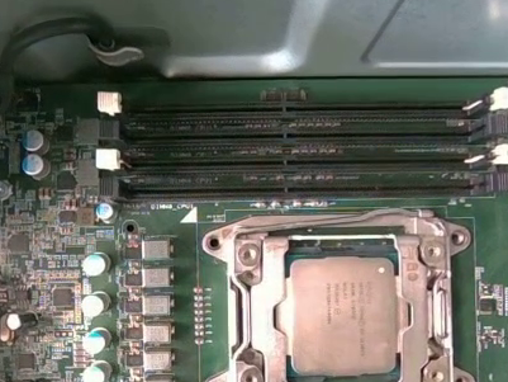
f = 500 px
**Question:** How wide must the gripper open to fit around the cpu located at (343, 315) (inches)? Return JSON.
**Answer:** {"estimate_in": 1.8}

